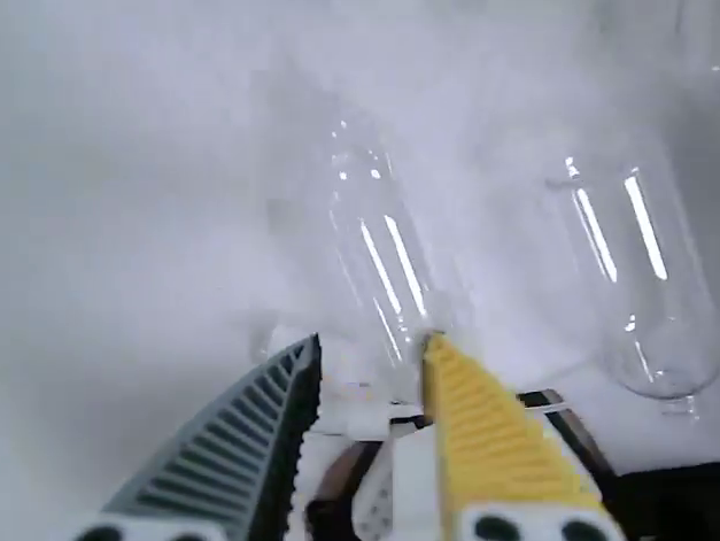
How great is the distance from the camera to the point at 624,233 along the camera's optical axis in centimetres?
20.2

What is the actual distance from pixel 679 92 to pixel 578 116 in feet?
0.114

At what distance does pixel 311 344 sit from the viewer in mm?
128

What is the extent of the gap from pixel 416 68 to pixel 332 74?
0.030m

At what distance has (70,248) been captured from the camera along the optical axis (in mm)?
215

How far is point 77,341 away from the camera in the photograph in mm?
231

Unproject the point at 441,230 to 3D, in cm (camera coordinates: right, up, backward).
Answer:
(3.2, 1.6, -20.5)

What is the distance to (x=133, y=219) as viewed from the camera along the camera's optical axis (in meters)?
0.209

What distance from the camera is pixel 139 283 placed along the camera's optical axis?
219 millimetres

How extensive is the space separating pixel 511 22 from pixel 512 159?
0.046m

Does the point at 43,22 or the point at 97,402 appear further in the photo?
the point at 97,402

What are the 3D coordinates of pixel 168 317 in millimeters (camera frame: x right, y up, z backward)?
(-83, -20, -225)

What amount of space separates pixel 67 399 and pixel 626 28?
0.275 m

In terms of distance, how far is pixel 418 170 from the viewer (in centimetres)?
19.7

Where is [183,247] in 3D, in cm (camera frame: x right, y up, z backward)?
(-7.2, 0.9, -21.3)

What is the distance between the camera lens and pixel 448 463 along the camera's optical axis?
89 mm

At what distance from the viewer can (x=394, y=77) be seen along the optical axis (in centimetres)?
18.6

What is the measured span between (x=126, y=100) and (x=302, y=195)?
2.86 inches

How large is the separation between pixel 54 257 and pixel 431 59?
0.170 m
